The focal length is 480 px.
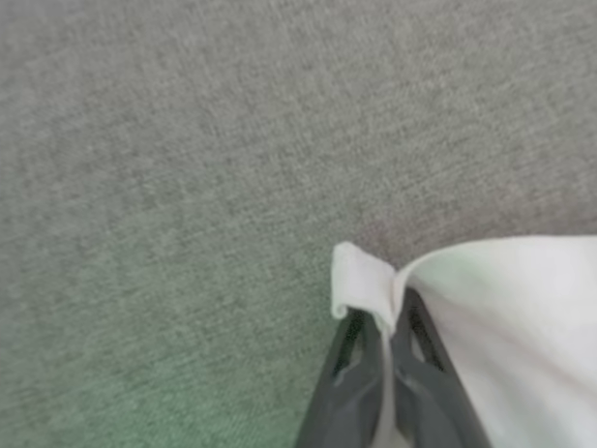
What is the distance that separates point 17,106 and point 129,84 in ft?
0.08

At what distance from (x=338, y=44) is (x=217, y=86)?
0.03m

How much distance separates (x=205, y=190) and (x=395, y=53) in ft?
0.18

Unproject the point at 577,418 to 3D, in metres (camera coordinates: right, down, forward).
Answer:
(0.055, 0.039, 0.087)

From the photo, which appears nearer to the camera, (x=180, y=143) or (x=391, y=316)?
(x=391, y=316)

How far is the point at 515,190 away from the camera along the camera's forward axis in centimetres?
9.9

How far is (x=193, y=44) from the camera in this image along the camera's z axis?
0.12m

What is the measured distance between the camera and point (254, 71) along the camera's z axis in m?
0.11

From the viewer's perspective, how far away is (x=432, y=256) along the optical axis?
0.320ft

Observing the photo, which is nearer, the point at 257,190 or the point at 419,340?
the point at 419,340

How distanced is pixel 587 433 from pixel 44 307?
0.11m

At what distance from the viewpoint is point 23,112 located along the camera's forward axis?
11.9cm

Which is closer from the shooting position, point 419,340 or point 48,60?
point 419,340

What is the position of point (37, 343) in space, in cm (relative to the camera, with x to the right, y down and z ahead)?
(-5.2, 2.4, 10.6)

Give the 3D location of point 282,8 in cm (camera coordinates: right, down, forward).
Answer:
(-0.4, -5.2, 11.6)

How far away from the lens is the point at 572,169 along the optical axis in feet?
0.32

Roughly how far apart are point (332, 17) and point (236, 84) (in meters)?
0.03

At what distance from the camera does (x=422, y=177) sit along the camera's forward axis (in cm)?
10.3

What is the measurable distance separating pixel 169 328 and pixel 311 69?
65 mm

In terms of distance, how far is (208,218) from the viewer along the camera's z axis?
0.354ft

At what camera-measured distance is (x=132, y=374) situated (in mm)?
101
